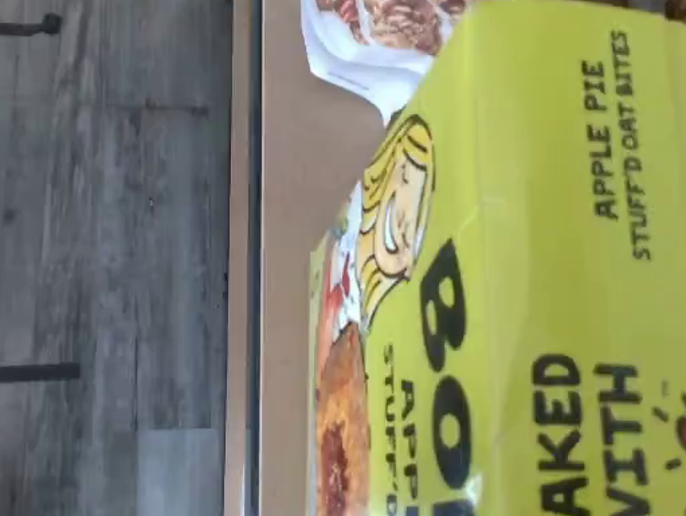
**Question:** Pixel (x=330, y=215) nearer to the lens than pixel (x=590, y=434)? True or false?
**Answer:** False

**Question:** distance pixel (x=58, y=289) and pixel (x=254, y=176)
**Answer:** About 29.3 inches

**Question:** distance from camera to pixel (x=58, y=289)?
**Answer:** About 38.5 inches

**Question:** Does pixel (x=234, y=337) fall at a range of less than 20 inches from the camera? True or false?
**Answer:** False

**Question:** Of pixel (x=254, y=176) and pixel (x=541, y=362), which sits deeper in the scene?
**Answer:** Pixel (x=254, y=176)

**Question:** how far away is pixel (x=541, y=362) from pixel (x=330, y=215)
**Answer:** About 6.8 inches

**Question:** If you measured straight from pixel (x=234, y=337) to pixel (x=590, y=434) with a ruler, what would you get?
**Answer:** About 32.4 inches

